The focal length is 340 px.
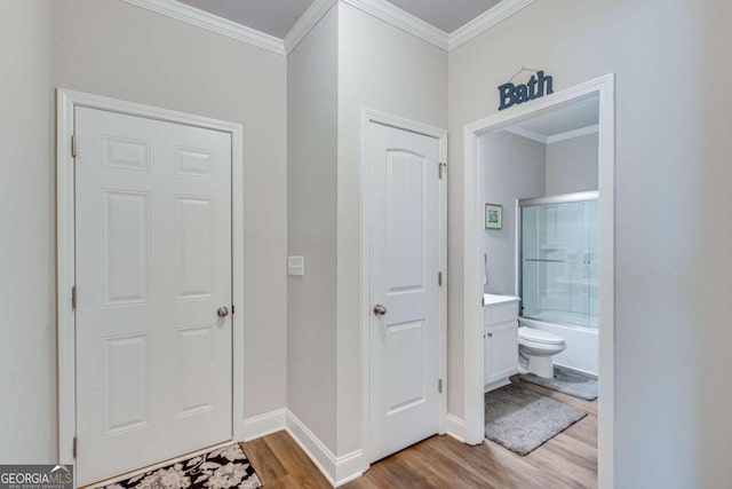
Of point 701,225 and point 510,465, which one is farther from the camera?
point 510,465

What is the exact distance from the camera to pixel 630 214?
1563mm

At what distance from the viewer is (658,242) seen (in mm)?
1485

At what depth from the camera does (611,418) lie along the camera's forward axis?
5.27ft

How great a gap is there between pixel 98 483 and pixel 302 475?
1.11 metres

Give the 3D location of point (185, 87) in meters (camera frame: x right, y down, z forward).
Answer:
(-1.13, -0.98, 2.10)

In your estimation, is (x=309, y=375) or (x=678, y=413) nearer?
(x=678, y=413)

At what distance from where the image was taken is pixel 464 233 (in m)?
2.29

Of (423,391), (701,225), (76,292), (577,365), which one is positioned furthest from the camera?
(577,365)

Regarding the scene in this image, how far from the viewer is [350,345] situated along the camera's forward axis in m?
1.96

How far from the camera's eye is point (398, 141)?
85.1 inches

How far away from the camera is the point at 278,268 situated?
96.3 inches

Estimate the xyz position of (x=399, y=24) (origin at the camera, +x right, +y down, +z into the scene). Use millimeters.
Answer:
(215, -1399, 2139)

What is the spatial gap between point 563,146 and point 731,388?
3.60m

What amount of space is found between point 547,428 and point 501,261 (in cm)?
190

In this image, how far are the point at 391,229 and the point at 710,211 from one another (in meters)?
1.46

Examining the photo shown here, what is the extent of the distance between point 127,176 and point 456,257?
2.11 m

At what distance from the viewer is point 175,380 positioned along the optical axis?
2070 millimetres

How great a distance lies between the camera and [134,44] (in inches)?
76.6

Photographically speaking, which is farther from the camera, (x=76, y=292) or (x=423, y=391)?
(x=423, y=391)

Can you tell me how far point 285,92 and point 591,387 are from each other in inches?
148

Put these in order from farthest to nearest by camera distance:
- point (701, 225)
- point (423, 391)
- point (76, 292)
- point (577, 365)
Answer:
point (577, 365), point (423, 391), point (76, 292), point (701, 225)

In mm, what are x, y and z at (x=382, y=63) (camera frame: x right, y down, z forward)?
(103, -1122, 2084)
